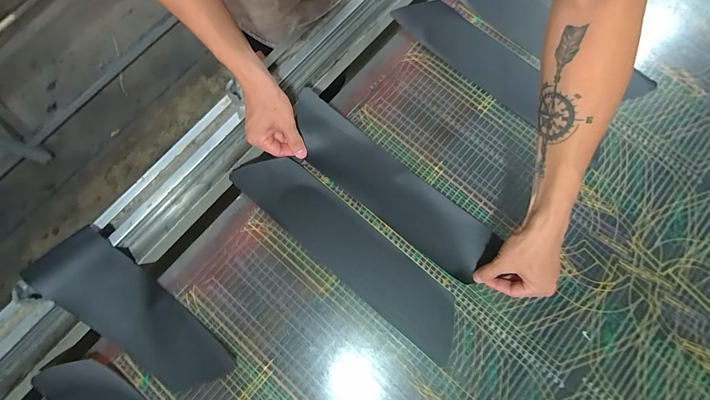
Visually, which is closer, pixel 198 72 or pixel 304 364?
pixel 304 364

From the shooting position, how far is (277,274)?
1.549 feet

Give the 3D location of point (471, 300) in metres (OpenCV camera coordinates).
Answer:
(0.173, 0.149, 0.459)

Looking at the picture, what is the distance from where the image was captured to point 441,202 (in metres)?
0.484

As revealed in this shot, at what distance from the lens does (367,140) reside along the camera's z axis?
1.664 ft

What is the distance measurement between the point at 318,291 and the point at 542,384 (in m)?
0.341

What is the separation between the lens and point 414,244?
47.6 cm

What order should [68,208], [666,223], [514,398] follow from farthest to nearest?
1. [68,208]
2. [666,223]
3. [514,398]

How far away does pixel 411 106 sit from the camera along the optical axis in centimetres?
52.6

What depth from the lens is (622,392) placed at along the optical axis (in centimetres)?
42.8

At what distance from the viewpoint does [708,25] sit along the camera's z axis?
21.93 inches

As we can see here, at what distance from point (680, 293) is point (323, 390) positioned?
540 mm

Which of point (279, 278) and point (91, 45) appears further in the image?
point (91, 45)

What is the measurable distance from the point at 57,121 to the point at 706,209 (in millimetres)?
2050

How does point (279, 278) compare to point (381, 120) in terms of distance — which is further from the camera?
point (381, 120)

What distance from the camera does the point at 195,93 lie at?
137.1cm

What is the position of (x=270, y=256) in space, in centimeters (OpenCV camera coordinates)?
(-13.1, 8.7, 47.8)

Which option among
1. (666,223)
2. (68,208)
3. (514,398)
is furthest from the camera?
(68,208)

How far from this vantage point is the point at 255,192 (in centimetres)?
49.2

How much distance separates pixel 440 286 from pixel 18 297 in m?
0.588

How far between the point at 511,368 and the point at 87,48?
1.969 m

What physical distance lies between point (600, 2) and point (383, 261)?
1.242 ft

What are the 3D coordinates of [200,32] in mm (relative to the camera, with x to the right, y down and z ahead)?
(-186, -201, 371)
